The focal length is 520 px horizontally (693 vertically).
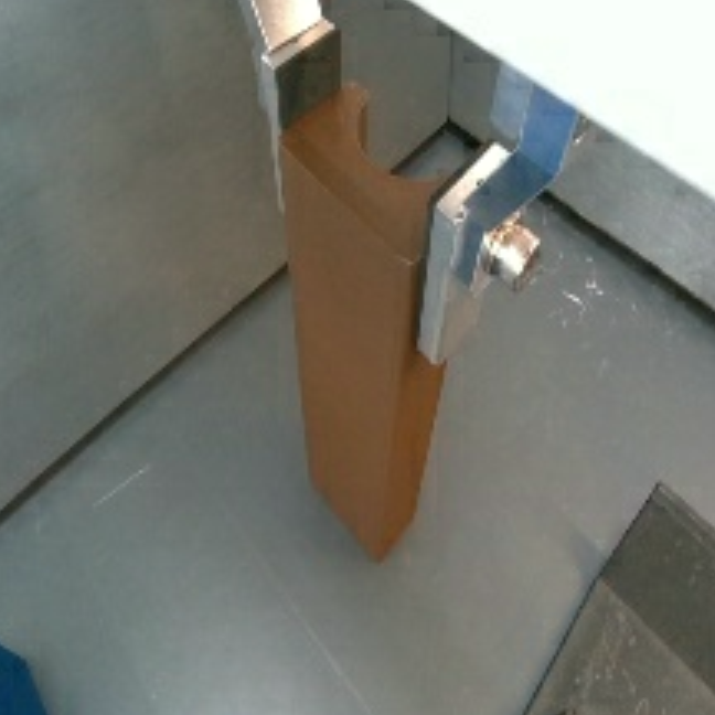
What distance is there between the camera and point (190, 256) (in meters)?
0.28

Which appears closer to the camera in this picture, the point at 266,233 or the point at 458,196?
the point at 458,196

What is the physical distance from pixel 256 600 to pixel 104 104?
195 millimetres

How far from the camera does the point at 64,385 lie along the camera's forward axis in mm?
248

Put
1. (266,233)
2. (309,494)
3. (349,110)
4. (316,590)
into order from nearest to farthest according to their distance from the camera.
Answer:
1. (349,110)
2. (316,590)
3. (309,494)
4. (266,233)

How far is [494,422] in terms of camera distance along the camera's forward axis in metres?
0.27

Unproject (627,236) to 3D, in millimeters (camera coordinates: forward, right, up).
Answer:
(315, 164, 55)

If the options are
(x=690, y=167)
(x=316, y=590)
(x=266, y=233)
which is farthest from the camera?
(x=266, y=233)

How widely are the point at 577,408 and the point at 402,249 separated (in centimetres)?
19.6

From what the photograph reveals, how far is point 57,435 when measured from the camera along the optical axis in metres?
0.25

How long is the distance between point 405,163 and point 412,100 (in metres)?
0.03

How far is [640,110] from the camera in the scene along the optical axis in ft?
0.24

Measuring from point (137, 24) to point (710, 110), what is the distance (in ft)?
0.88

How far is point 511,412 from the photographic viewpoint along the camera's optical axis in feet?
0.90

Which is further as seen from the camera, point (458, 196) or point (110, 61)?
point (110, 61)

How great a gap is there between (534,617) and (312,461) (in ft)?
0.36

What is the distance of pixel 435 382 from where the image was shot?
0.17 meters

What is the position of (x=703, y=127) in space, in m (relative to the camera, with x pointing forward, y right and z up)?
(0.068, 0.045, 0.023)

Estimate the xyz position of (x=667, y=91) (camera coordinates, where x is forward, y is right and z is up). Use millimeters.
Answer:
(69, 41, 27)

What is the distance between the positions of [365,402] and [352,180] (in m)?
0.06

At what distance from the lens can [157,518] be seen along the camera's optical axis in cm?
24.5

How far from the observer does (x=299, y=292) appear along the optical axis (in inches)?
6.38

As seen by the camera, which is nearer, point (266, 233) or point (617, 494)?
point (617, 494)
